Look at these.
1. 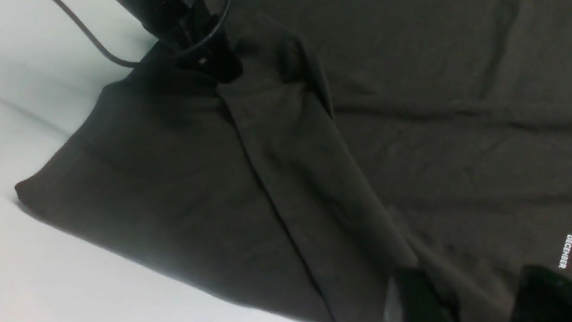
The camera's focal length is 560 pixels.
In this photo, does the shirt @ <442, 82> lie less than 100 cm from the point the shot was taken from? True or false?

true

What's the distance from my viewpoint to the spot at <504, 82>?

about 49.5 cm

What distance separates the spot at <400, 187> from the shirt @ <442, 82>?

about 11.5 cm

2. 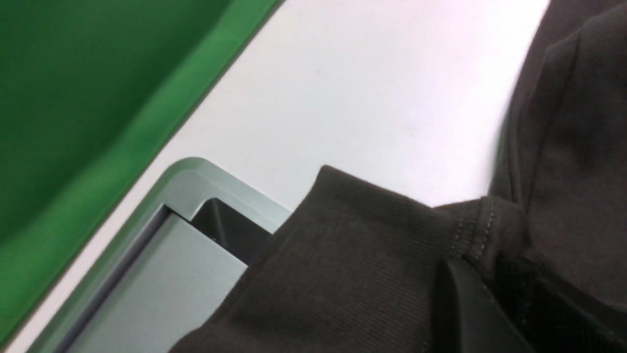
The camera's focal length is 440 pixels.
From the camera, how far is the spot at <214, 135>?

about 15.4 cm

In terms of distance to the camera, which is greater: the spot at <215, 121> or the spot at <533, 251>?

the spot at <215, 121>

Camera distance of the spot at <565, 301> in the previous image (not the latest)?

about 9.7 cm

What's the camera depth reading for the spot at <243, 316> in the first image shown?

about 41.4 cm

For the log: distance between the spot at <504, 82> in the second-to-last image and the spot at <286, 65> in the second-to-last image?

about 19.7 cm

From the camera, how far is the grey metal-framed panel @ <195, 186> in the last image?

about 14.5 cm

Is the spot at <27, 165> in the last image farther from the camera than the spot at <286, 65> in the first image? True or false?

false

